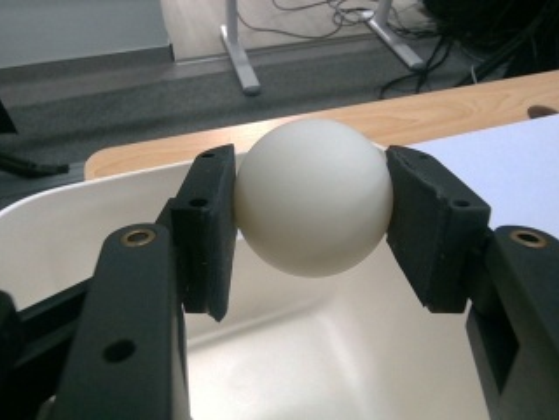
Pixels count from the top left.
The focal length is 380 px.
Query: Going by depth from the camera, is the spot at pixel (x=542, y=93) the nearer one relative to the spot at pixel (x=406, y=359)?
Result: Nope
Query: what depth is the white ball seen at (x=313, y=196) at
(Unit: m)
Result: Approx. 0.099 m
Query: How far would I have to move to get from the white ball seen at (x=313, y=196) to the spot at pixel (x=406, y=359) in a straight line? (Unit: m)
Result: Approx. 0.167 m
